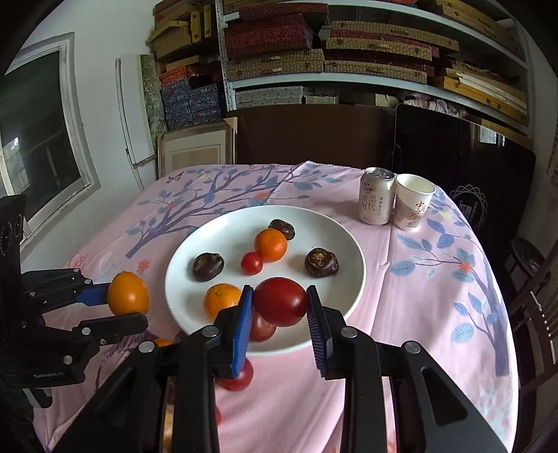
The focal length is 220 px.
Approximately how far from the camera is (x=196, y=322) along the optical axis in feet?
0.703

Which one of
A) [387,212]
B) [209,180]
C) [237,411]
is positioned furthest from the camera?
[209,180]

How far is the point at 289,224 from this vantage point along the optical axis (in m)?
0.323

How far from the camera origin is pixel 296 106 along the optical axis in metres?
0.964

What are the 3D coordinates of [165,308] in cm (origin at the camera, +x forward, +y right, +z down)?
(24.9, -15.6, 9.5)

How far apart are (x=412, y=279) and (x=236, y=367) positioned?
265 mm

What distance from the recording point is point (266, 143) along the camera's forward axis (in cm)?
111.7

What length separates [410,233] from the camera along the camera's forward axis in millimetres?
322

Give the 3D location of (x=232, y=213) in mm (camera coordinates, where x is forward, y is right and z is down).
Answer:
(354, -82, -41)

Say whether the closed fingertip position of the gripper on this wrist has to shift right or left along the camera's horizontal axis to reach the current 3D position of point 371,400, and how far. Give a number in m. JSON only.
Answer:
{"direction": "right", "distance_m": 0.025}

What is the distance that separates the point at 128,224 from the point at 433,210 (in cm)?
68.3

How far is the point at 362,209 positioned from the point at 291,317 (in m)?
0.295

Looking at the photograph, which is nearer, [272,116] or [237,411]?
[237,411]

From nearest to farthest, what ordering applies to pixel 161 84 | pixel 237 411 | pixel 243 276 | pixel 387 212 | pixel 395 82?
pixel 237 411 → pixel 243 276 → pixel 387 212 → pixel 395 82 → pixel 161 84

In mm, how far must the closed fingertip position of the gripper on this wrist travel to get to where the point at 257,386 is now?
119

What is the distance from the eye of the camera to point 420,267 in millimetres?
260

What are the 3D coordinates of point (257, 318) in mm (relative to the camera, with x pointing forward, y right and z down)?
(187, -21, 74)

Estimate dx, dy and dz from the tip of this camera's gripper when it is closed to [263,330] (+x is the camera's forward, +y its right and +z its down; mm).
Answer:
(56, -17, 49)

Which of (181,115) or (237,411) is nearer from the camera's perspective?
(237,411)

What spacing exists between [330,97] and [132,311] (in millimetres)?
1198

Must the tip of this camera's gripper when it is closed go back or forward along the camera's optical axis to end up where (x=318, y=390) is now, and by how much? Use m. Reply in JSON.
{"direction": "forward", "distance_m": 0.034}

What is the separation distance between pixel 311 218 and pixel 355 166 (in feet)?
2.763

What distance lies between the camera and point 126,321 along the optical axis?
0.111 metres

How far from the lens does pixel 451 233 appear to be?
0.967 ft

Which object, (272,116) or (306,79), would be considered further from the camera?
(272,116)

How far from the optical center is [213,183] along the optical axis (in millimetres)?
543

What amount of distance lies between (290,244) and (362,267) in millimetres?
120
